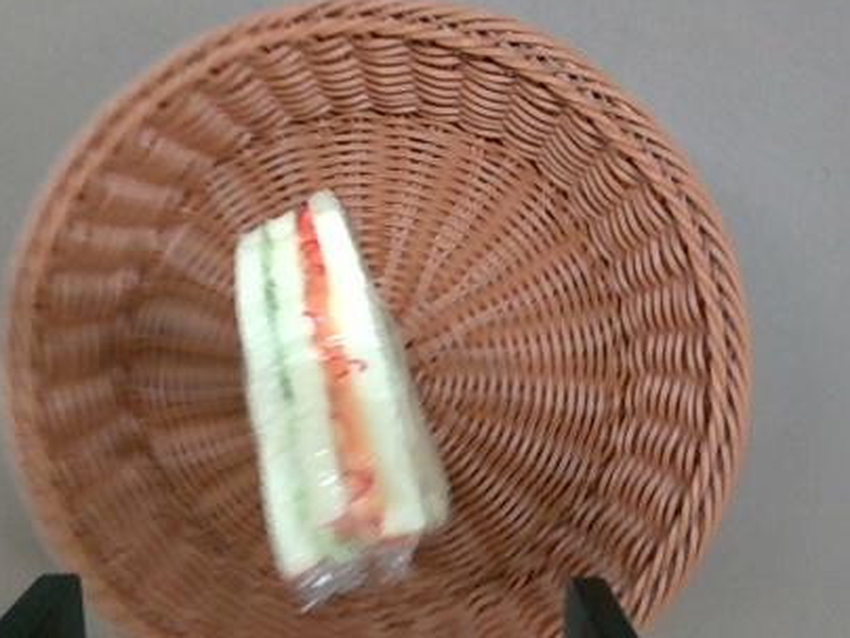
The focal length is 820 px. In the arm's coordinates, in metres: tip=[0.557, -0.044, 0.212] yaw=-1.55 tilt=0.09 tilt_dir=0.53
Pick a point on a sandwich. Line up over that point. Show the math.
Sandwich: pixel (333, 392)
Going straight down, the gripper lands at: (362, 470)
Error right in the image ≈ -0.011 m
Error up in the image ≈ 0.022 m
Image right, in the arm's axes = (cos(yaw), sin(yaw)) = (cos(-1.55), sin(-1.55)) = (0.021, -1.000)
Image up, in the arm's axes = (-sin(yaw), cos(yaw)) = (1.000, 0.021)
Move = error right × image right + error up × image up = -0.011 × (0.021, -1.000) + 0.022 × (1.000, 0.021) = (0.022, 0.011) m
Target = tip + move = (0.557, -0.044) + (0.022, 0.011) = (0.579, -0.033) m
Length of the move = √(0.022² + 0.011²) = 0.025 m
Lined up before moving (within 0.02 m)? 0.025 ≥ 0.02, so no
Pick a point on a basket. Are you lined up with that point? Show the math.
Basket: pixel (596, 234)
Going straight down, the gripper lands at: (362, 470)
Error right in the image ≈ 0.094 m
Error up in the image ≈ 0.074 m
Image right, in the arm's axes = (cos(yaw), sin(yaw)) = (cos(-1.55), sin(-1.55)) = (0.021, -1.000)
Image up, in the arm's axes = (-sin(yaw), cos(yaw)) = (1.000, 0.021)
Move = error right × image right + error up × image up = 0.094 × (0.021, -1.000) + 0.074 × (1.000, 0.021) = (0.076, -0.092) m
Target = tip + move = (0.557, -0.044) + (0.076, -0.092) = (0.633, -0.136) m
Length of the move = √(0.076² + (-0.092)²) = 0.119 m
Lined up (within 0.02 m)? 0.119 ≥ 0.02, so no
